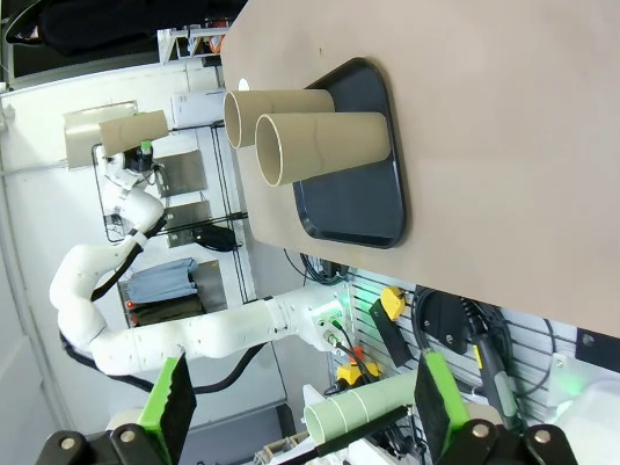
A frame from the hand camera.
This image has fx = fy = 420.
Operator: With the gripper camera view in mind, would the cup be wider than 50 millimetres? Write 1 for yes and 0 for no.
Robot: 1
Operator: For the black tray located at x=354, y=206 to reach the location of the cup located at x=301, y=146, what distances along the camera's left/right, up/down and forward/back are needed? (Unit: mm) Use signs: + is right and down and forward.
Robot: [-84, -49, -190]
